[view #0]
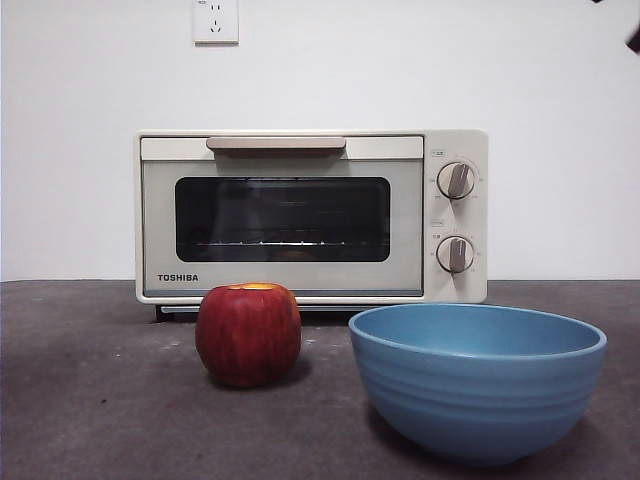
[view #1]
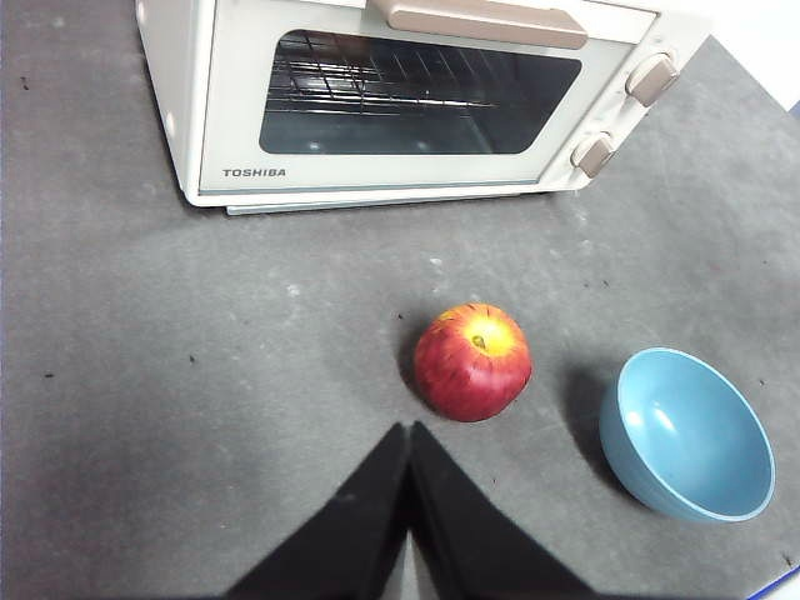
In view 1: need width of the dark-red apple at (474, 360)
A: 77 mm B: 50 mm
A
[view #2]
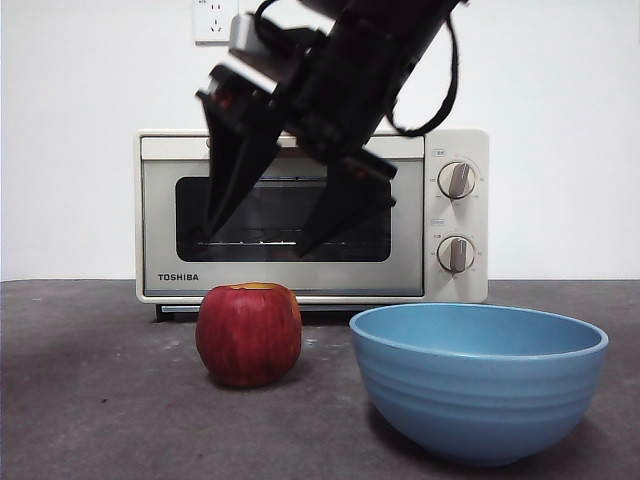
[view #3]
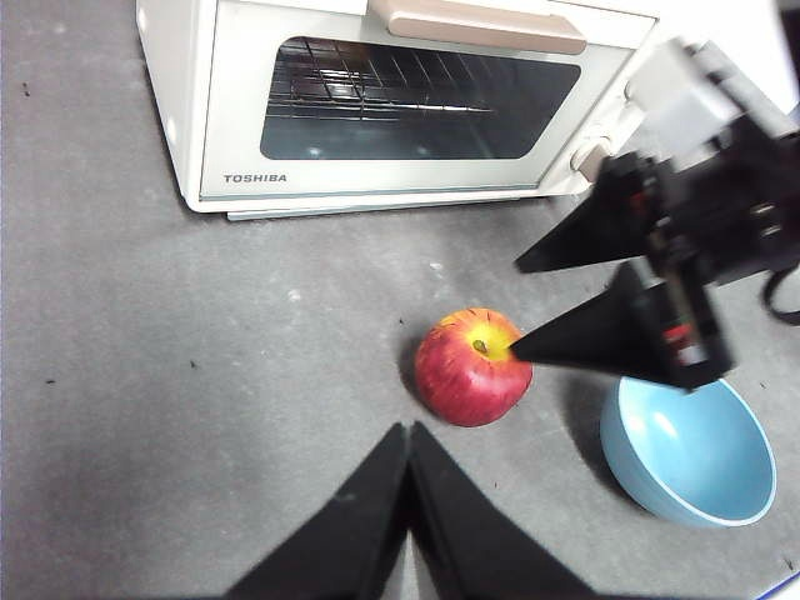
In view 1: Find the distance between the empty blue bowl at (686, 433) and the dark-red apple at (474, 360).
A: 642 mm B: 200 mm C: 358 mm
B
